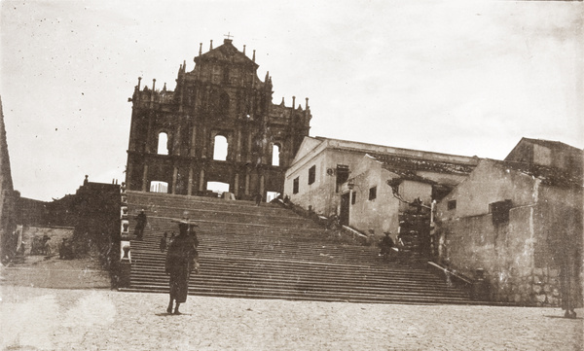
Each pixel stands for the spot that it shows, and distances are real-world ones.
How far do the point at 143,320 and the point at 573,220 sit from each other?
1095 cm

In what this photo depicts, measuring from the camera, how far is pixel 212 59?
41656 millimetres

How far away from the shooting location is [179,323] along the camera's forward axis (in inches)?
304

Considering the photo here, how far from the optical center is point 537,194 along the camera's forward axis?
1338 centimetres

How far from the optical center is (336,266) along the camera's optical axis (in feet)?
50.3

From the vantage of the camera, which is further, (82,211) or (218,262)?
(82,211)

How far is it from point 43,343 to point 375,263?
12.3m

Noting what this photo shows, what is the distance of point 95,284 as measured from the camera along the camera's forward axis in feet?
43.1

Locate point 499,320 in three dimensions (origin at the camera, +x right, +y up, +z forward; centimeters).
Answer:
(396, -277, 977)

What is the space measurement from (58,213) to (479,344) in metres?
27.8

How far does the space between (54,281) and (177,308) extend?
649 cm

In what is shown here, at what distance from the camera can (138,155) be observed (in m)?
39.7

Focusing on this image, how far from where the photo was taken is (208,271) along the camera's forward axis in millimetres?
13555

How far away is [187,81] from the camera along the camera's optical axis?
135ft

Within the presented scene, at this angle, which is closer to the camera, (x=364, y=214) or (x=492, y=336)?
(x=492, y=336)

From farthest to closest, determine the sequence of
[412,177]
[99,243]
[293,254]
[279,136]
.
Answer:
[279,136], [99,243], [412,177], [293,254]

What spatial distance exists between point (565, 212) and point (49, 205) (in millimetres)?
26755

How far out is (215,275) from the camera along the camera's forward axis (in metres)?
13.3

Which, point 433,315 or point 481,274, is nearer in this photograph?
point 433,315

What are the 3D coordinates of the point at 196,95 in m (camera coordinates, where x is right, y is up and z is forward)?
(-7.69, 6.40, 41.12)

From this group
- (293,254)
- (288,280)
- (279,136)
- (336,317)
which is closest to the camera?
(336,317)

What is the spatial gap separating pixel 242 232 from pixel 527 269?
1000 cm

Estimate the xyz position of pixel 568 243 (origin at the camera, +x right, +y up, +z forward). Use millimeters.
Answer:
(6936, -1707, 12836)
